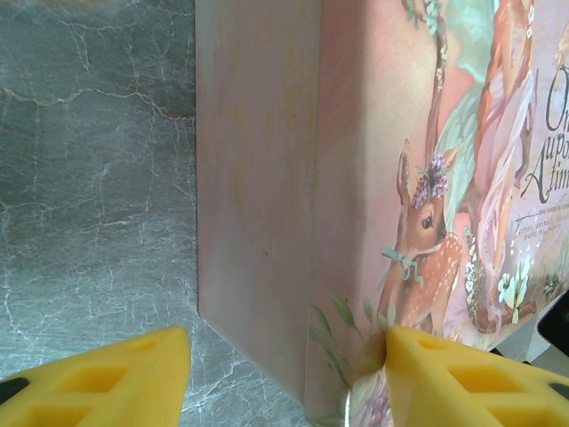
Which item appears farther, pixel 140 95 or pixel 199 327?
pixel 199 327

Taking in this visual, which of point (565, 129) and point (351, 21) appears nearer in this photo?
point (351, 21)

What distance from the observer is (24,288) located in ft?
0.368

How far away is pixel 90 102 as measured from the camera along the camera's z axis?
0.376 feet

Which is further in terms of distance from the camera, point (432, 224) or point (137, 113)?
point (137, 113)

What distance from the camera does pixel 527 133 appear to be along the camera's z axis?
13.3cm

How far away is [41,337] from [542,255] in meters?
0.224

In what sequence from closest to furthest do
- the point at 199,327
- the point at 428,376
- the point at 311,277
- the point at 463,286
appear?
1. the point at 428,376
2. the point at 311,277
3. the point at 463,286
4. the point at 199,327

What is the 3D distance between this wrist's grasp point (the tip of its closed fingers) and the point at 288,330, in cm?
0.8

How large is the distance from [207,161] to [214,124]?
15 millimetres

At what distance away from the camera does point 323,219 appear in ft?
0.285

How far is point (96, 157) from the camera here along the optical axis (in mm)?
119

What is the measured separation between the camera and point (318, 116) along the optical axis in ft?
0.278

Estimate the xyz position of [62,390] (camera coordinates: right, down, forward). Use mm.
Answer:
(-40, 32, 63)

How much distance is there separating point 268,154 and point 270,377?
7.1 cm

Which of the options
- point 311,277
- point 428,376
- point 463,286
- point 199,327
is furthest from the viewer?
point 199,327

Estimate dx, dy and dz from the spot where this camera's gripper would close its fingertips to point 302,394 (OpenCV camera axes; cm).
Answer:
(0.5, 1.7, 0.5)

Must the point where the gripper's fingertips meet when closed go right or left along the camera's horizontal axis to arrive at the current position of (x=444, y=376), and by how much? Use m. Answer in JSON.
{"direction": "right", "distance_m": 0.030}

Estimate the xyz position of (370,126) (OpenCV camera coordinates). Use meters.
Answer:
(0.019, -0.019, 0.075)

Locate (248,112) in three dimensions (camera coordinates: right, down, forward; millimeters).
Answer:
(-10, -32, 109)

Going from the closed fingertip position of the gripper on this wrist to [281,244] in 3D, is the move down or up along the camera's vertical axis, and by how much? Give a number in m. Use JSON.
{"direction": "up", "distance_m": 0.026}

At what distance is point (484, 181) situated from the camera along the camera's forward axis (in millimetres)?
117

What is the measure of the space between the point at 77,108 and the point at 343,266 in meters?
0.098

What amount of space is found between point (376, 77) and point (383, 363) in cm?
7.1

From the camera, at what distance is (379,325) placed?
89 millimetres

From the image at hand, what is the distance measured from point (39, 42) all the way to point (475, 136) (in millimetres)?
135

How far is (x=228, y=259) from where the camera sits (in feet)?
0.419
